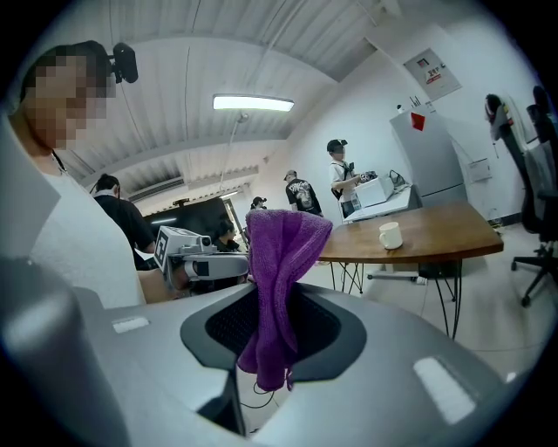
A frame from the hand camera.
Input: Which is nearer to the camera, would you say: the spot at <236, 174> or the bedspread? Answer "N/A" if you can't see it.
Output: N/A
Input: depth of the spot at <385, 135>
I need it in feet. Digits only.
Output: 4.8
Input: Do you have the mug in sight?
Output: Yes
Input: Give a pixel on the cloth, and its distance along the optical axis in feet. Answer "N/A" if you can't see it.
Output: <279, 280>, 0.3 feet
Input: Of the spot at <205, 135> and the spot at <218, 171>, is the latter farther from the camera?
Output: Yes
